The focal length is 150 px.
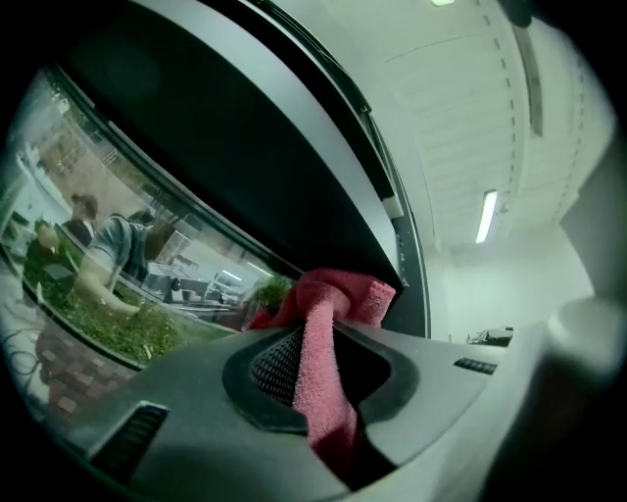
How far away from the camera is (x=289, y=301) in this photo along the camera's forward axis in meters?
0.10

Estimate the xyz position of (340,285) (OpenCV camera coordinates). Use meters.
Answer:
(0.019, 0.027, 0.105)

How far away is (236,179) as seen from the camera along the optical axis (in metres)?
0.06

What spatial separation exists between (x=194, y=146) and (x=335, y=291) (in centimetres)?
11.8

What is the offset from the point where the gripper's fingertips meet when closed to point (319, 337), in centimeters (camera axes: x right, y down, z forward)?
(-0.5, 0.0, -3.0)

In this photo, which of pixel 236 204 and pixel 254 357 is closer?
pixel 254 357

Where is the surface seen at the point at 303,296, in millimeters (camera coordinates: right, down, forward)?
(-8, 34, 104)

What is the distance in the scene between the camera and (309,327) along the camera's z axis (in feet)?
0.29

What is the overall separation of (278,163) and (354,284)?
8.9 centimetres

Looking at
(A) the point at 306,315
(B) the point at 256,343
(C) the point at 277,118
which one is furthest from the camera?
(A) the point at 306,315

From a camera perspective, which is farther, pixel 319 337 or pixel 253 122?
pixel 319 337

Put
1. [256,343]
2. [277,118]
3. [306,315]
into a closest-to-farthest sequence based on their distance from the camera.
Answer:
[277,118]
[256,343]
[306,315]

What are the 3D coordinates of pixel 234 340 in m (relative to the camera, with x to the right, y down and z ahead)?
(-0.042, 0.049, 0.065)

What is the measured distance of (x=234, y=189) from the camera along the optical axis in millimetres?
69

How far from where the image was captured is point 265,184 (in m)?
0.06

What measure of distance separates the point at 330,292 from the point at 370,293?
1.13 inches

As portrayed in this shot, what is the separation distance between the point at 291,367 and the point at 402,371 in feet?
0.21

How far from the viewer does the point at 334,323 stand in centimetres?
9.3

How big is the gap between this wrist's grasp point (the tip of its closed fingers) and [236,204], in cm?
10.1

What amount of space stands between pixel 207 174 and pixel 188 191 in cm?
2.8

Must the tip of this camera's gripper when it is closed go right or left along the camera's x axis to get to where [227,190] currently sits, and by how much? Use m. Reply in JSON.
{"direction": "left", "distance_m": 0.055}

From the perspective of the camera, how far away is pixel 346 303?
0.10 m

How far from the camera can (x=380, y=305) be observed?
0.10 metres

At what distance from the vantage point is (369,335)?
72 mm

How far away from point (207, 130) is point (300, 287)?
0.10 m

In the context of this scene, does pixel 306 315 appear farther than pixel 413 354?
Yes
